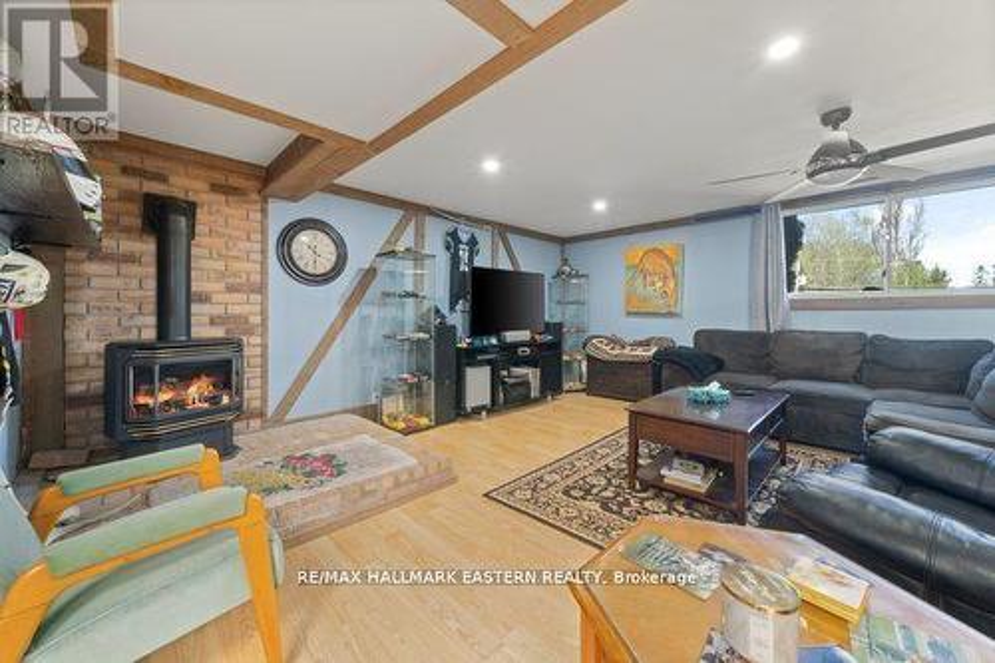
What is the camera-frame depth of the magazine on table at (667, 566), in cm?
102.4
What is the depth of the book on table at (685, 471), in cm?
229.1
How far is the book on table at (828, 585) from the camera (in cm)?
88.9
